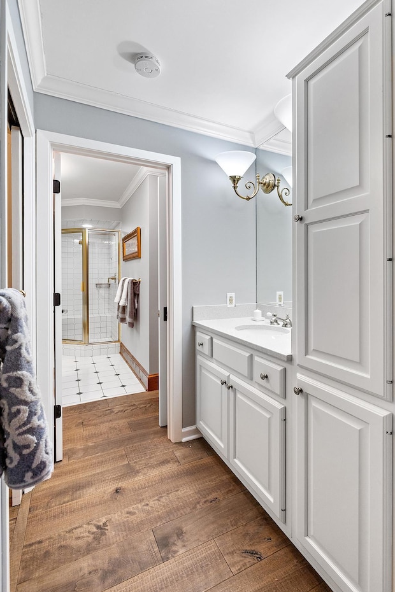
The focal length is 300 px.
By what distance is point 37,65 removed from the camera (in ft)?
5.38

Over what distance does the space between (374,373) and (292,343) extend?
394 mm

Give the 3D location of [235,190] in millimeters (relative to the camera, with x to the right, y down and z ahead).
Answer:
(283, -790, 2264)

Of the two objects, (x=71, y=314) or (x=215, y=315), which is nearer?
(x=215, y=315)

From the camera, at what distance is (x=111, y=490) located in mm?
1764

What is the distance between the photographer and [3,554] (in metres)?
0.91

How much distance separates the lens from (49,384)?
1883mm

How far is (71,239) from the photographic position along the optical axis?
5.00m

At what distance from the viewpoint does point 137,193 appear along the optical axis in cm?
381

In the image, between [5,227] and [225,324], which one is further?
[225,324]

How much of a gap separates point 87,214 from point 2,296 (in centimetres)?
464

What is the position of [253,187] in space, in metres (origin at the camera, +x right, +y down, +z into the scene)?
(0.46, -0.90, 2.51)

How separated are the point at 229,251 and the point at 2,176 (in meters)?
1.71

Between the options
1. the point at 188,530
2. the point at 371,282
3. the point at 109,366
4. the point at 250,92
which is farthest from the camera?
the point at 109,366

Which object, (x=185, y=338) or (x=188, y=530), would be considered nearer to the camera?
(x=188, y=530)

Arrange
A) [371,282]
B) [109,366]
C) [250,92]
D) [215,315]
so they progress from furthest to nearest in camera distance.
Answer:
[109,366] > [215,315] > [250,92] > [371,282]

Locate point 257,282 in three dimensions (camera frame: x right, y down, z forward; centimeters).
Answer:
(50, -11, 253)

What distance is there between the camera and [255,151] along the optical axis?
2.51m

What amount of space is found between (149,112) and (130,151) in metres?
0.31

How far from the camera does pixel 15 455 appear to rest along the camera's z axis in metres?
0.52

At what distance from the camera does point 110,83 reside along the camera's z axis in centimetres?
183

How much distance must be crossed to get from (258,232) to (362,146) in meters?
1.53

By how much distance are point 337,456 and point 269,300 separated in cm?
141
